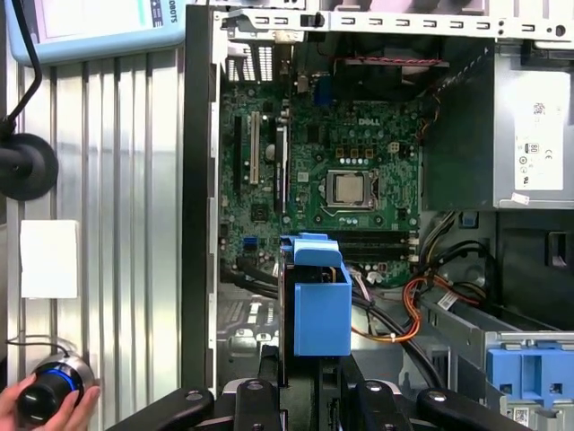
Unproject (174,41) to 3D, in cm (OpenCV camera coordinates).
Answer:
(-13.2, -20.8, 41.1)

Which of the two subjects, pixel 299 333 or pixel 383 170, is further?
pixel 383 170

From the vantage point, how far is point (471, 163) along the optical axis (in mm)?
334

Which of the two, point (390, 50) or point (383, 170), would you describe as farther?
point (383, 170)

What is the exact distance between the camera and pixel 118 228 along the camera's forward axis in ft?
1.458

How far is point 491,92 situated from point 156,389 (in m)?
0.491

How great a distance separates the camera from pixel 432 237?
42.7 centimetres

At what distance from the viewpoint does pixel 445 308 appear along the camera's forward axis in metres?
0.401

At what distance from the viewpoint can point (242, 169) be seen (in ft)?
1.404

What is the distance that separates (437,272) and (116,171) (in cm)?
41.6

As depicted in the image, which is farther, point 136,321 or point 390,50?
point 136,321

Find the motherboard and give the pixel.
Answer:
(341, 171)

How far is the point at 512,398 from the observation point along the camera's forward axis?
28.7cm

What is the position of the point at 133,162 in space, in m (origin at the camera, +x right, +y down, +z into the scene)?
(-0.194, -0.072, 0.444)

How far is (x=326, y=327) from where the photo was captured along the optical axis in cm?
11.9

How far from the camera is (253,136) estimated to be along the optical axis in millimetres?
424

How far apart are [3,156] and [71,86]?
119 mm

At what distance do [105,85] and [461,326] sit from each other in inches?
19.18
